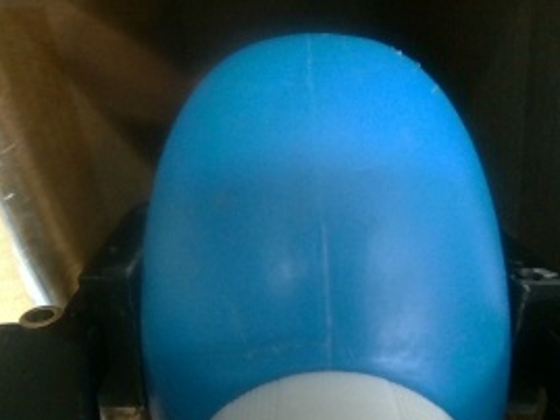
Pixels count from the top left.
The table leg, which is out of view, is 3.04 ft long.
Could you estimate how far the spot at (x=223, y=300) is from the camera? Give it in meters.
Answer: It's roughly 0.069 m from the lens.
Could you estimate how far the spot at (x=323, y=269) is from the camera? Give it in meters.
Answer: About 0.068 m.
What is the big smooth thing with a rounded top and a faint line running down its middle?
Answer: A blue, plastic-looking rounded object
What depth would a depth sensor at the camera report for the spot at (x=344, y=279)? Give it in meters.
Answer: I'd estimate 0.067 m.
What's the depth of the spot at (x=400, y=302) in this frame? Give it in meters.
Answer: Roughly 0.068 m from the viewpoint.
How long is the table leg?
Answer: 3.04 ft
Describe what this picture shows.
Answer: A large, smooth blue object with a rounded top fills the middle of the view, with a pale curved shape in front of it at the bottom. Black parts, probably the gripper's, sit on both sides. The background is dim and brown, with a brighter patch at the left edge.
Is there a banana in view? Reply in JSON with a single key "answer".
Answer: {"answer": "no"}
